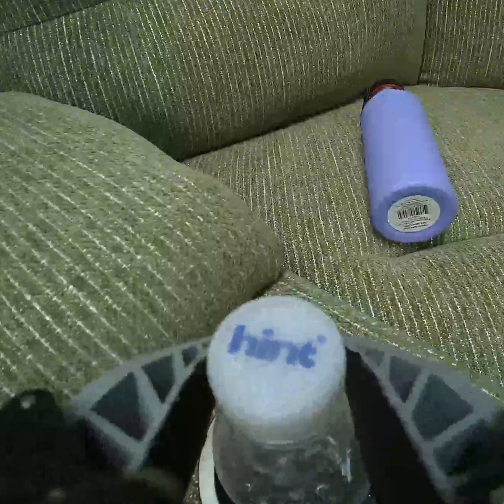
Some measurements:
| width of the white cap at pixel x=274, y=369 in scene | 1.4 inches. |
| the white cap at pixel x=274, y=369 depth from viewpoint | 3.7 inches. |
